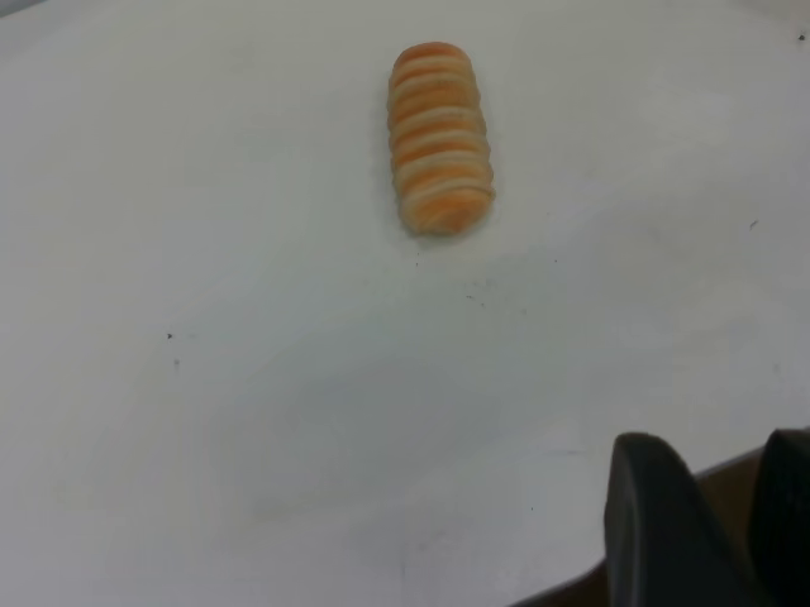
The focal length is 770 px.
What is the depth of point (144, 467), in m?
0.46
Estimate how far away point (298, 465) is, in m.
0.45
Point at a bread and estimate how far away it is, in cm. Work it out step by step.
Location: (439, 151)
Edge pixels: (427, 43), (449, 234)
Apparent size = √((449 − 427)² + (234 − 43)²) = 192 px
True size ≈ 12.8 cm
Distance from the camera = focal length × true size / apparent size = 770 × 12.8 / 192 = 51.3 cm
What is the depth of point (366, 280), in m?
0.49
